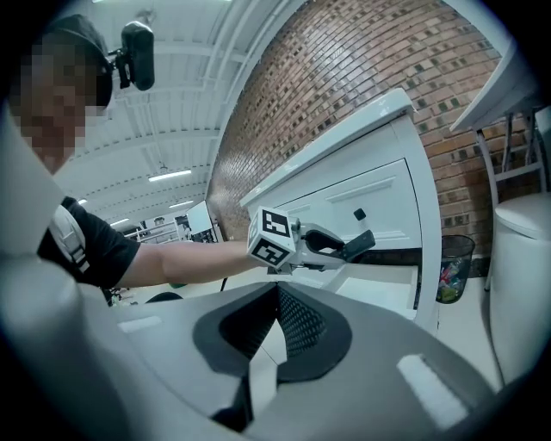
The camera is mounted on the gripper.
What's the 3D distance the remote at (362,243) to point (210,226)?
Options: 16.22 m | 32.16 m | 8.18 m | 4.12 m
4.12 m
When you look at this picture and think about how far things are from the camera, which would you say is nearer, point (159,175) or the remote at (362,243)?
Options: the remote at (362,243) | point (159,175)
the remote at (362,243)
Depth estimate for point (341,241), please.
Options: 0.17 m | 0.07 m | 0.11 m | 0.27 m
0.27 m
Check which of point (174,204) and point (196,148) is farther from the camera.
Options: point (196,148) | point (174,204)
point (174,204)
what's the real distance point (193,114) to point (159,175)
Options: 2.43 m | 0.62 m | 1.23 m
2.43 m
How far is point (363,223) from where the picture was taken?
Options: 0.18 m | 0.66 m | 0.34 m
0.34 m
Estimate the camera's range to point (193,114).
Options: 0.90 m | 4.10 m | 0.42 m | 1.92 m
1.92 m
